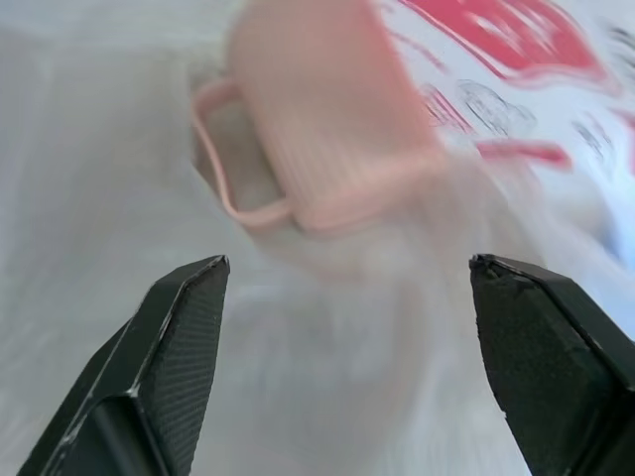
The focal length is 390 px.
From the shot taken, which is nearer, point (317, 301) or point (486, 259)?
point (486, 259)

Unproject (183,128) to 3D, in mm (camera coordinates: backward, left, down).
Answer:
(-206, 68, -58)

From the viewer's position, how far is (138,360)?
6.0 centimetres

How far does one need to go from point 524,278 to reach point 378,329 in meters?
0.094

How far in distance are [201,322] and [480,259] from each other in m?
0.066

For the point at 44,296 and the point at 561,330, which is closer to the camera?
the point at 561,330

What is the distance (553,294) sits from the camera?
71 mm

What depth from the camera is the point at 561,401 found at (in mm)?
64

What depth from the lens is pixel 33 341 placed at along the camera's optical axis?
0.136m

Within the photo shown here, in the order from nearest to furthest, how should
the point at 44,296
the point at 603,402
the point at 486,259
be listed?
the point at 603,402
the point at 486,259
the point at 44,296

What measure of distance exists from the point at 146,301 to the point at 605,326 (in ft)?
0.258

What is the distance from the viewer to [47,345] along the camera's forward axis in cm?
13.6

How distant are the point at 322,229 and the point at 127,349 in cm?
12.6

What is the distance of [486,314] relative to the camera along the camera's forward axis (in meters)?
0.090

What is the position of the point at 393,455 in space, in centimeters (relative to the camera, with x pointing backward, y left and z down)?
(-14.3, -3.0, 8.0)

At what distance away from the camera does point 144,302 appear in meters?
0.070

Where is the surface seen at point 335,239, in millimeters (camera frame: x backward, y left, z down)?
(-185, -11, 1)

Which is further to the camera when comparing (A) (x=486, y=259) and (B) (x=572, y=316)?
(A) (x=486, y=259)

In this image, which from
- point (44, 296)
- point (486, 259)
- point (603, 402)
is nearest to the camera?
point (603, 402)

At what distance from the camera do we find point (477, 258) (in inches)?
3.73

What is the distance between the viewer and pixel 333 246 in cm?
18.3

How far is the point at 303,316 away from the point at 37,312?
0.099 metres
